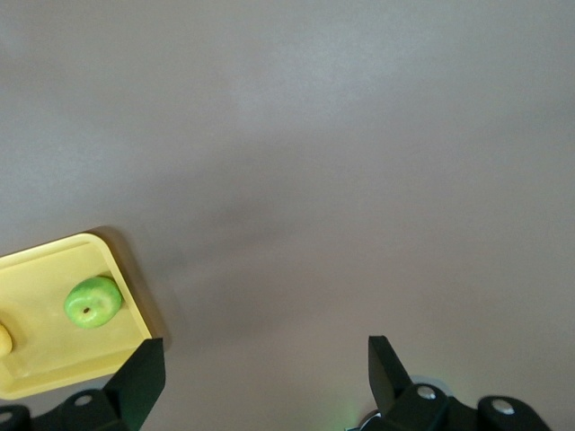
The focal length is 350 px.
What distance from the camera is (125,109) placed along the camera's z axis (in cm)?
52.1

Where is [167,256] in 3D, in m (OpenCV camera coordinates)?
(-0.209, 0.068, 0.594)

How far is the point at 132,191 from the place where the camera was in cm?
55.9

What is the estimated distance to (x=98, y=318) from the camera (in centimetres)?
55.4

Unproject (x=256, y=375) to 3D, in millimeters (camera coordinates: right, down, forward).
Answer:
(-64, 309, 673)

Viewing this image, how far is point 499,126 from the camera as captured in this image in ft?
1.749

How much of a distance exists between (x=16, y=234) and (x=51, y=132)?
19.2 cm

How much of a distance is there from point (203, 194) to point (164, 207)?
0.069 metres

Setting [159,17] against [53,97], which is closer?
[159,17]

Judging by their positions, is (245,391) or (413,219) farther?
(245,391)

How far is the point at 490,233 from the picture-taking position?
0.586 meters

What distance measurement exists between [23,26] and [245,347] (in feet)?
2.018

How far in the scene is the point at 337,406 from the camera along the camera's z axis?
697mm

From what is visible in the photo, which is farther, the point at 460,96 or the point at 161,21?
the point at 460,96

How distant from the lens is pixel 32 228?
577 mm

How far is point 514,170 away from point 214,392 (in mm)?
676

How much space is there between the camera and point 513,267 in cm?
60.6
